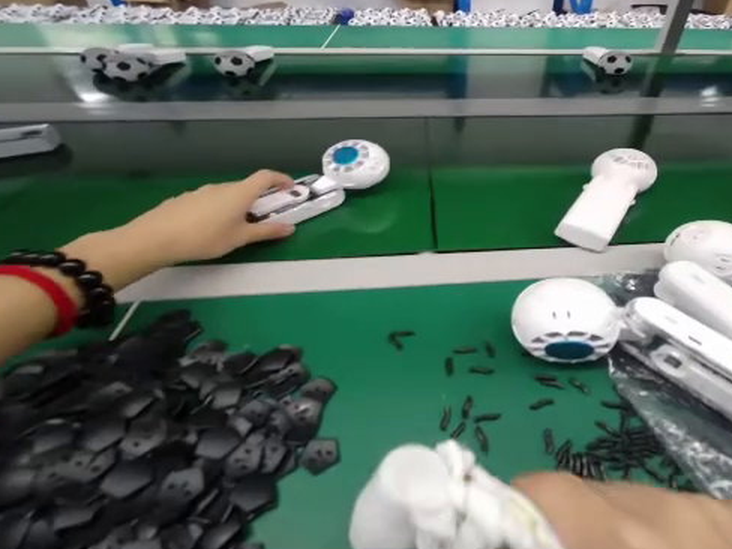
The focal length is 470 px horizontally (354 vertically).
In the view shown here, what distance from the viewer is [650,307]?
0.270 m

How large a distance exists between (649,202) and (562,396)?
31.6cm

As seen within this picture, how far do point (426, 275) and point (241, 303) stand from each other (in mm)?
139

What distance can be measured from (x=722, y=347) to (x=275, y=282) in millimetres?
314

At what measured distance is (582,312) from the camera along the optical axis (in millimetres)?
267

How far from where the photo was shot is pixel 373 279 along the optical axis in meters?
0.397

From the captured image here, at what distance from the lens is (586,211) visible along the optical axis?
376 mm

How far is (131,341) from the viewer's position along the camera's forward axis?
37.3 centimetres

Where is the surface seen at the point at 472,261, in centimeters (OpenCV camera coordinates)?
(8.7, -1.2, 39.2)

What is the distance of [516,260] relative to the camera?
38.4cm

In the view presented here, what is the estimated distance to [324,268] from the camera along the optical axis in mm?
416

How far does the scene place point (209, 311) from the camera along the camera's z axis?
39.1 centimetres

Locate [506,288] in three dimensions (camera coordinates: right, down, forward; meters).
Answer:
(0.108, 0.016, 0.367)

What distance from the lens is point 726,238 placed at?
292mm

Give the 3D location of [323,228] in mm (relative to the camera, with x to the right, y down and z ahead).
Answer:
(-42, -61, 488)
